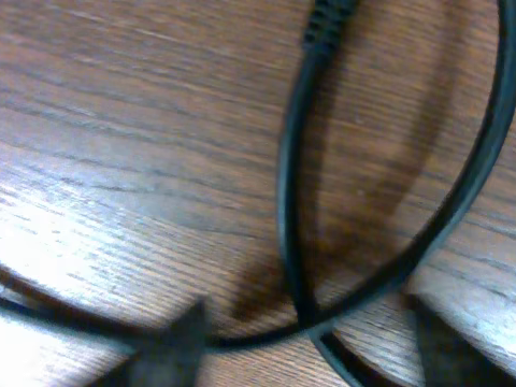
Operator: Which way should you move, and how far in each direction, so you point directly at the small connector at pixel (326, 38)?
A. right 0.4 cm, then down 7.0 cm B. right 0.4 cm, then up 7.0 cm
Robot: B.
Operator: find the forward offset of the small connector at pixel (326, 38) from the fingertips along the tool axis
In cm, please.
Robot: 2.2 cm
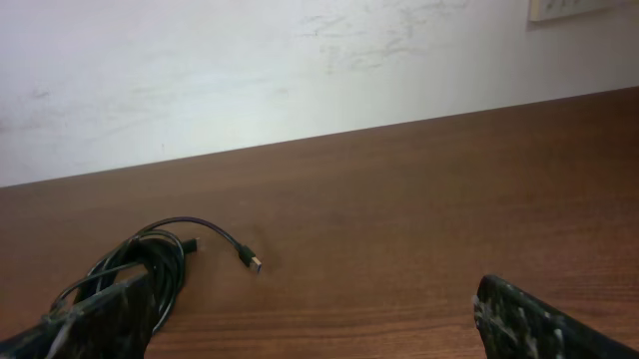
Operator: find the forward offset of the small connector at pixel (250, 259) from the fingertips along the tool axis
A. 12.6 cm B. 21.3 cm
Robot: B.
